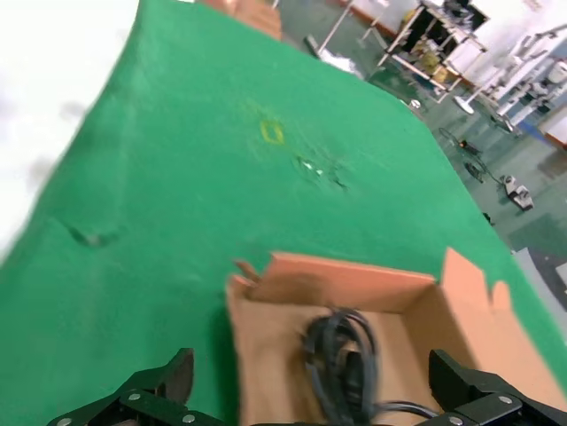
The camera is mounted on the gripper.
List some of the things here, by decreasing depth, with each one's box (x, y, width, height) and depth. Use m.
- open cardboard box: [227, 249, 340, 177], 0.339 m
- coiled black cable: [304, 309, 135, 117], 0.248 m

